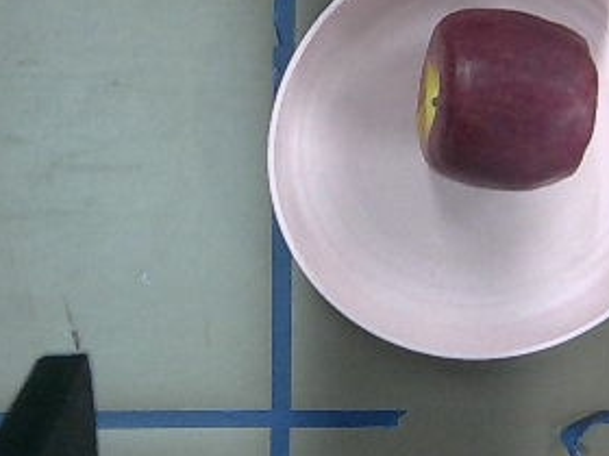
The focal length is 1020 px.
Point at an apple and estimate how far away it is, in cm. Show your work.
Position in the image: (507, 87)
Endpoints: (496, 188), (518, 12)
Span in the image = √((518 − 496)² + (188 − 12)²) = 177 px
True span ≈ 7.3 cm
Distance from the camera = focal length × true span ÷ span in the image = 1020 × 7.3 ÷ 177 = 42.1 cm
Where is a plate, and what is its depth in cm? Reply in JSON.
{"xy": [453, 270], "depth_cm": 49.7}
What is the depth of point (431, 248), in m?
0.494
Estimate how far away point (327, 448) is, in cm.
52.6
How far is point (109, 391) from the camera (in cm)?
51.5
